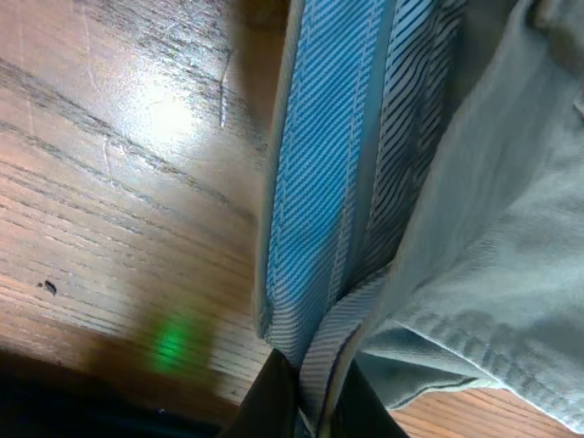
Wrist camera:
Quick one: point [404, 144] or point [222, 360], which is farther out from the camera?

I think point [222, 360].

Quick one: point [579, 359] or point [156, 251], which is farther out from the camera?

I think point [579, 359].

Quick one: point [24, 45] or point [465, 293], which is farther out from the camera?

I think point [465, 293].

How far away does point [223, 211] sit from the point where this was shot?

I'd estimate 13.5 centimeters.

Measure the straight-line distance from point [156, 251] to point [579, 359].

About 19.0 centimeters, straight-line.

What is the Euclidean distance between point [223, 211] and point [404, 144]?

6.4 centimeters

